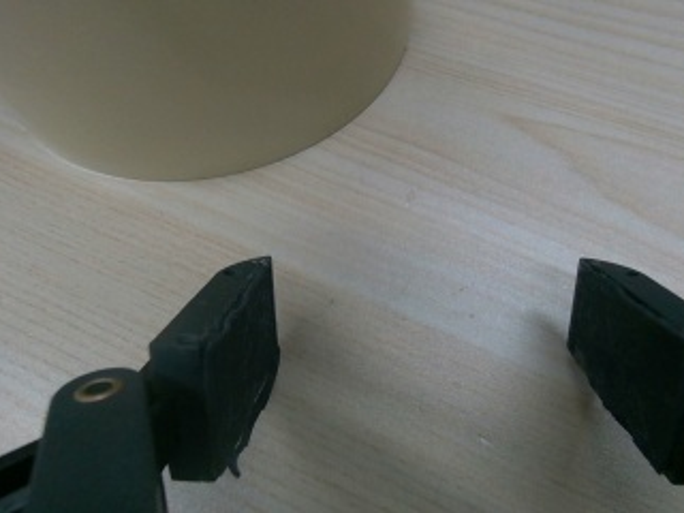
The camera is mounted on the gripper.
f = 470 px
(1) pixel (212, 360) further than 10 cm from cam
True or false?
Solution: false
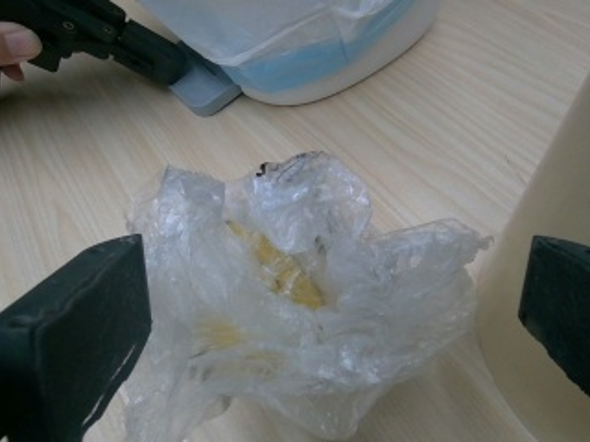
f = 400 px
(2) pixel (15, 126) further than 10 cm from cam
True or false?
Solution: true
